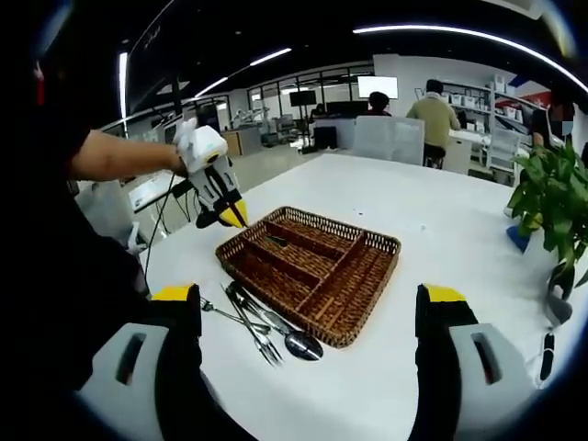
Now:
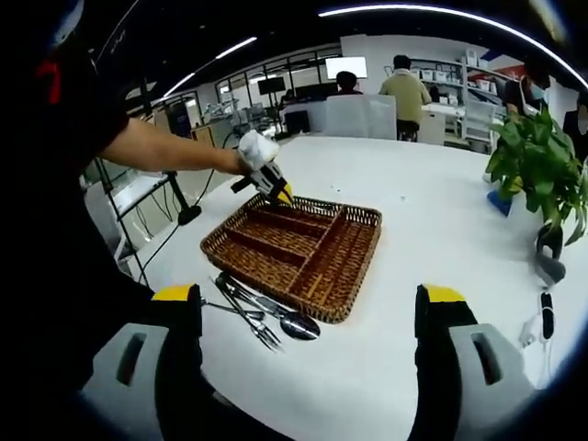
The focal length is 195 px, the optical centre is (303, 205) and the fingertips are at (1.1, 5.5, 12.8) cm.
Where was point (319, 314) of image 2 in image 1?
[325, 337]
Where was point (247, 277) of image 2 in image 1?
[258, 290]
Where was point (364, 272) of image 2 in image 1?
[375, 300]
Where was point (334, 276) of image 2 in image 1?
[346, 300]
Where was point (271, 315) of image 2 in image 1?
[277, 331]
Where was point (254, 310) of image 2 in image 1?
[261, 323]
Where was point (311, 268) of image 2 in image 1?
[324, 290]
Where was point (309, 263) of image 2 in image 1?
[322, 285]
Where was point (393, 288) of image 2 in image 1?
[402, 318]
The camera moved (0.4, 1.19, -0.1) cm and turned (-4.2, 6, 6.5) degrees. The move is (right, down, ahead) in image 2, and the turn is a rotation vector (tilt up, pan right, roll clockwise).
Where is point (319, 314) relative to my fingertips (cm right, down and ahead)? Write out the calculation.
Same point in image 1: (325, 337)
Lens distortion: too large to triangulate
Depth ~ 27.0 cm
Right of the camera ~ 2.4 cm
Down from the camera ~ 17.3 cm
From the fingertips = (right, down, depth) - fingertips = (2.4, 17.3, 27.0) - (1.1, 5.5, 12.8) = (1.3, 11.8, 14.2) cm
Between the fingers? no
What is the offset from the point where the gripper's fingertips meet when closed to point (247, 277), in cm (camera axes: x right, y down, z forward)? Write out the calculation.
Same point in image 1: (258, 290)
Lens distortion: small
Without the rotation = (258, 290) rotated by (4.2, -6, -6.5) degrees = (247, 281)
Shift in y = 281 - 277 = 4 px, too small to triangulate
Depth ~ 33.0 cm
Right of the camera ~ -10.4 cm
Down from the camera ~ 13.3 cm
From the fingertips = (right, down, depth) - fingertips = (-10.4, 13.3, 33.0) - (1.1, 5.5, 12.8) = (-11.5, 7.8, 20.2) cm
Between the fingers? no
